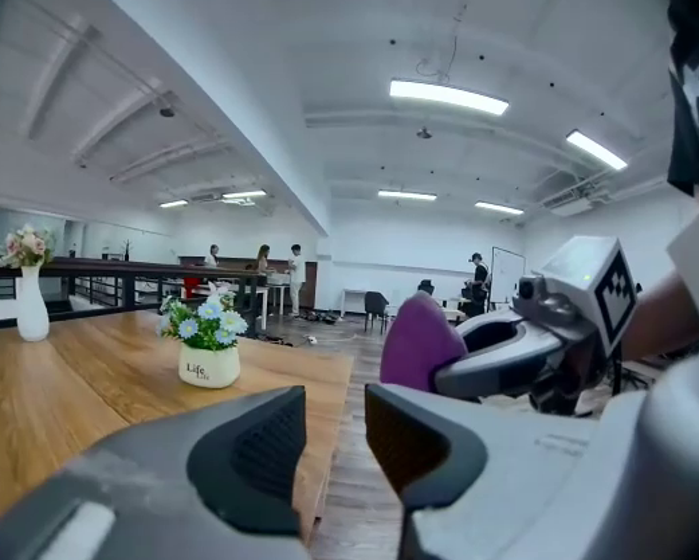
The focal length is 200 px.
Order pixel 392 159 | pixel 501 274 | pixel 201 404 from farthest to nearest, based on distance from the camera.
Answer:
pixel 392 159
pixel 501 274
pixel 201 404

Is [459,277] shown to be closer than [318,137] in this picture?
No

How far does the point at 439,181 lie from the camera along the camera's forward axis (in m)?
4.214

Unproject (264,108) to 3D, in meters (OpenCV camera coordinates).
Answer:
(-0.789, -1.709, 1.537)

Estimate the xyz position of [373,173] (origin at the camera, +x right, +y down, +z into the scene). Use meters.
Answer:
(0.562, -2.332, 4.182)

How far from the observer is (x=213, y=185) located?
4.235 meters

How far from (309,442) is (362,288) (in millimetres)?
4878

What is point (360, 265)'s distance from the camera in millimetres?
5081

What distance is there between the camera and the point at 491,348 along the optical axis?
0.139 meters

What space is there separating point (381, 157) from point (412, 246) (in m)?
2.321

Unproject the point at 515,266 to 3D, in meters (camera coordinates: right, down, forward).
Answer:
(3.051, -0.251, 3.203)

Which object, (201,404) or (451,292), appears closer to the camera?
(201,404)

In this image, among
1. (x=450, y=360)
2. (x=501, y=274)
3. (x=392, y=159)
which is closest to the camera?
(x=450, y=360)

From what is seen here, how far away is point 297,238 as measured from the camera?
506.4 cm

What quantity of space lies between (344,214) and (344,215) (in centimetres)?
3.6

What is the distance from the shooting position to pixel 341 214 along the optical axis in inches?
199.30

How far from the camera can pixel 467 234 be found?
5.083 meters

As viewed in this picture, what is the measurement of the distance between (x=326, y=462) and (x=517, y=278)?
4377mm

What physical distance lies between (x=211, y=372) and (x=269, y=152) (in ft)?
7.043

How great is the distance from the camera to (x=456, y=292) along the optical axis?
5.113 meters

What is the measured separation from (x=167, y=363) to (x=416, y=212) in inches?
218.73

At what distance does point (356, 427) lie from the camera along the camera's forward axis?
1.214 meters

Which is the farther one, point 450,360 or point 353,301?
point 353,301
